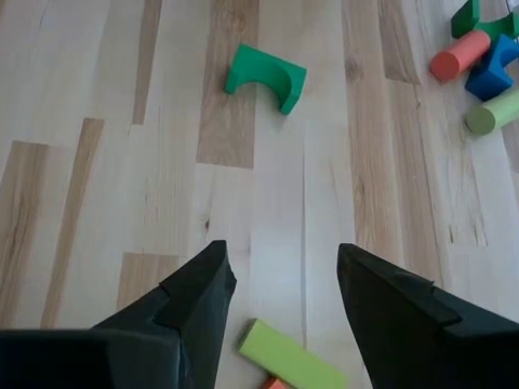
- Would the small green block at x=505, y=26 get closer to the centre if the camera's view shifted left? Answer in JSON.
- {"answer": "no"}
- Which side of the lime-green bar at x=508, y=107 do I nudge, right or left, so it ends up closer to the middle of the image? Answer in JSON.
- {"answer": "right"}
